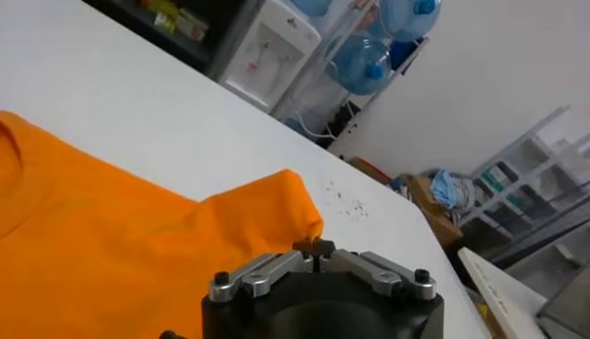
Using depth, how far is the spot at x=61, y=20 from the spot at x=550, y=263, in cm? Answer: About 270.9 cm.
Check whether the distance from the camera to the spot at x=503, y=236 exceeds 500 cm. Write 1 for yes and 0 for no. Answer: 0
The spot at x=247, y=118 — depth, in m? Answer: About 0.553 m.
